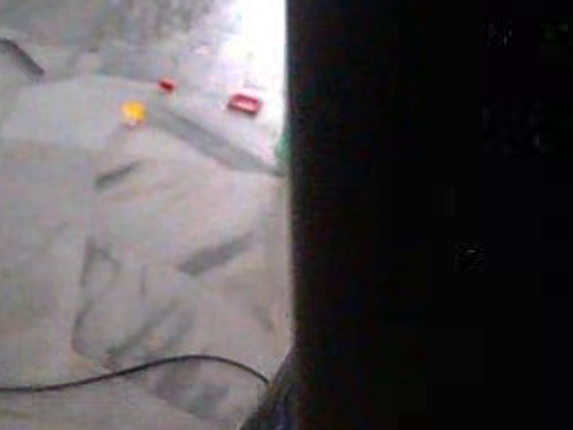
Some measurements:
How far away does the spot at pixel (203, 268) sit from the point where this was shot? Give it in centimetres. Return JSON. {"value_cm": 119.2}
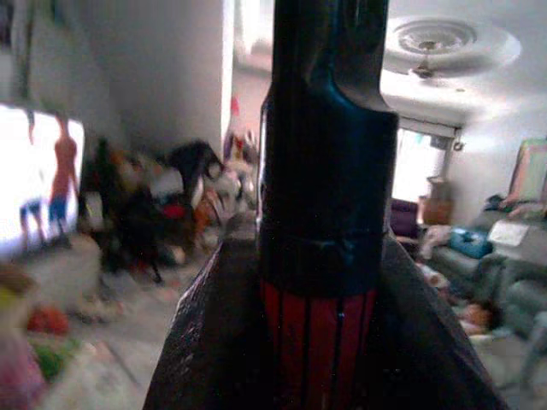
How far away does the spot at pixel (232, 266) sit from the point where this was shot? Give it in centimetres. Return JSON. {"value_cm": 6.6}
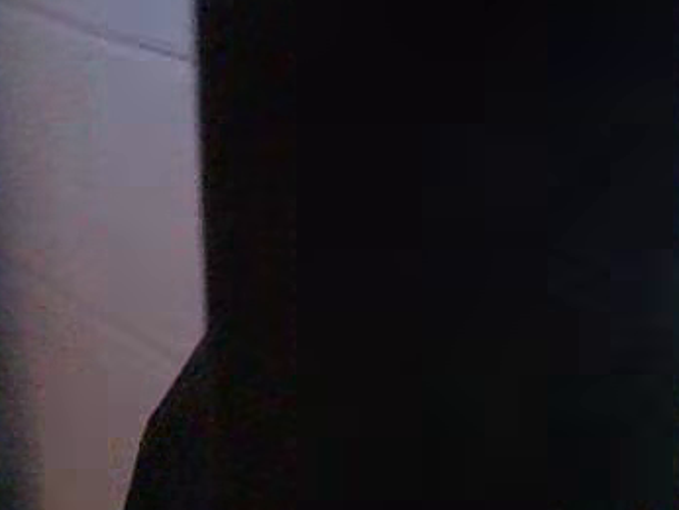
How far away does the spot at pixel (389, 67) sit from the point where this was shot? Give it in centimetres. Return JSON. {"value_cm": 5.0}
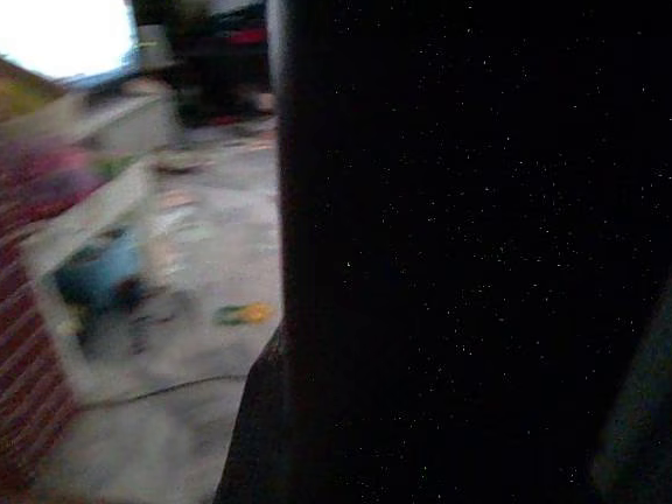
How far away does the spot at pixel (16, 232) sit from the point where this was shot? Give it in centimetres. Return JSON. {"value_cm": 77.3}
